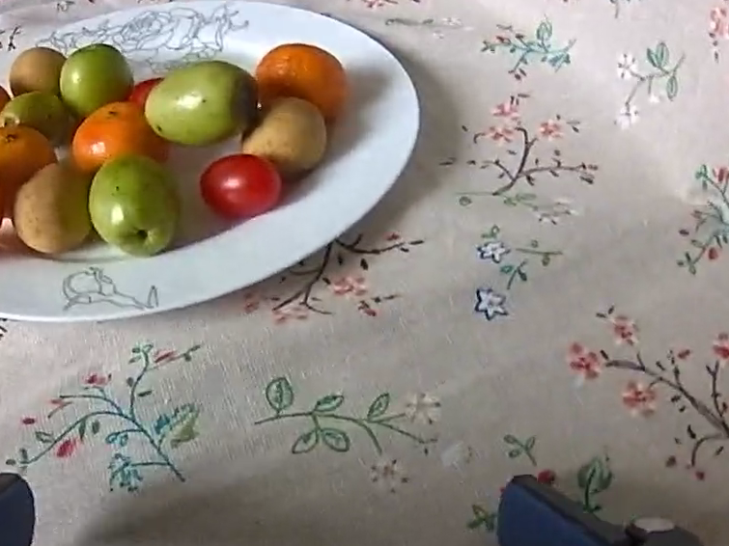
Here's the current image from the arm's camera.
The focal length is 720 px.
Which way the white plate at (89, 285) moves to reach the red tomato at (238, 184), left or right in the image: right.
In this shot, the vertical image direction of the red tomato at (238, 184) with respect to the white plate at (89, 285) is up.
